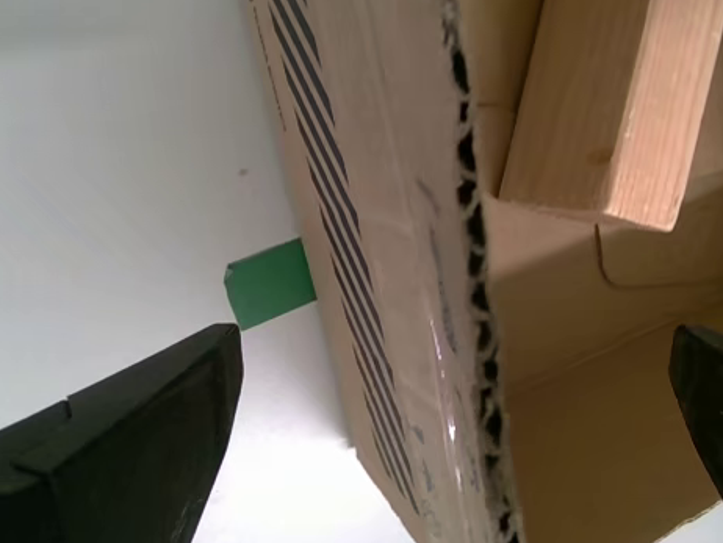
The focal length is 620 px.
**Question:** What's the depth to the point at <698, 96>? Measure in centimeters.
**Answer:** 20.2 cm

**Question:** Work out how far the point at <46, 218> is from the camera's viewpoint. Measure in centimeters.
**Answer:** 20.0 cm

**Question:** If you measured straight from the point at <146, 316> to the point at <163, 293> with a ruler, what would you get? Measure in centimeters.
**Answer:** 1.0 cm

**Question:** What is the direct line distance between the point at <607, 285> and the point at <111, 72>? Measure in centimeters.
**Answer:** 22.6 cm

